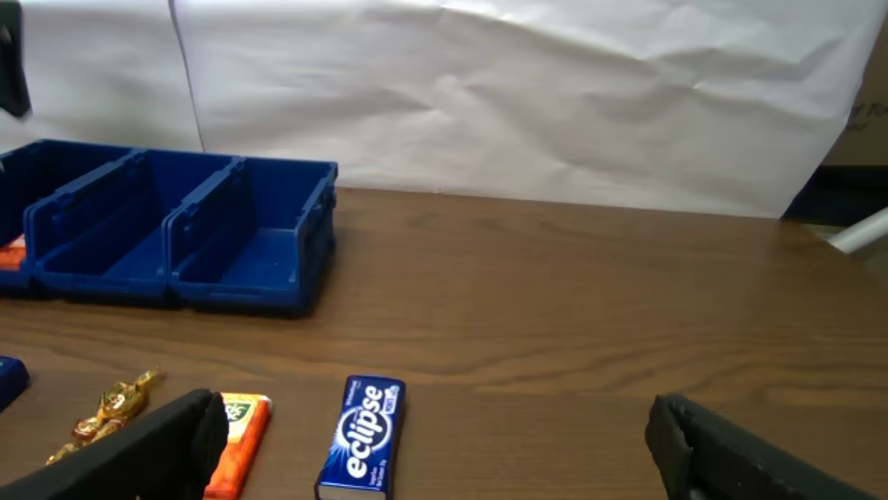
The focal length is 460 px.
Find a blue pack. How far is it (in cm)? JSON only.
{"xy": [358, 467], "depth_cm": 23.7}
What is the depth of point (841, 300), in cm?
46.5
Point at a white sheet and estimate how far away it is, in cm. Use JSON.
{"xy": [630, 103], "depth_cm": 55.5}
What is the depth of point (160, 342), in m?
0.333
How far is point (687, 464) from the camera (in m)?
0.079
